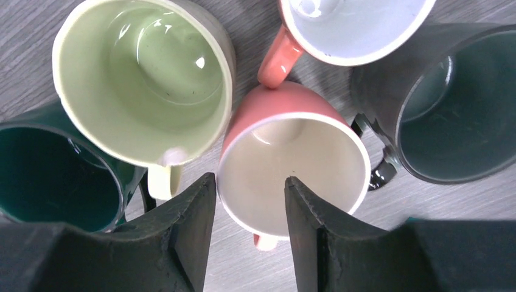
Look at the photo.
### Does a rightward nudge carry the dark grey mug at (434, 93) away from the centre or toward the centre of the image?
Away from the centre

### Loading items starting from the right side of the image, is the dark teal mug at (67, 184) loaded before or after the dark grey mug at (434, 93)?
After

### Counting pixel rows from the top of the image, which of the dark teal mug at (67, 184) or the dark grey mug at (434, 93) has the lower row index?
The dark grey mug

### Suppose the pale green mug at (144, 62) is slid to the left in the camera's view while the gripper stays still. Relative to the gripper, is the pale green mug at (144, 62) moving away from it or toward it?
Away from it

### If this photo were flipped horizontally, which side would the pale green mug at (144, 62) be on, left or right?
Right

